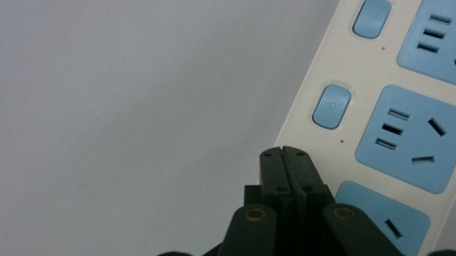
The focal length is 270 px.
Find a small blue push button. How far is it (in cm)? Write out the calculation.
Position in the image: (335, 97)
Endpoints: (322, 126), (340, 87)
Apparent span = √((340 - 322)² + (126 - 87)²) = 43 px
Real span ≈ 1.8 cm
Depth = focal length · real span / apparent span = 270 · 1.8 / 43 = 11.3 cm
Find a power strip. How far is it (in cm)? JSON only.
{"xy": [394, 101], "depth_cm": 10.9}
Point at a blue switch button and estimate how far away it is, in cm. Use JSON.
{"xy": [369, 24], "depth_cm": 11.5}
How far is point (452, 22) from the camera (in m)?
0.109
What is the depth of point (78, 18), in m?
0.189
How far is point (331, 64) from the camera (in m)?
0.117
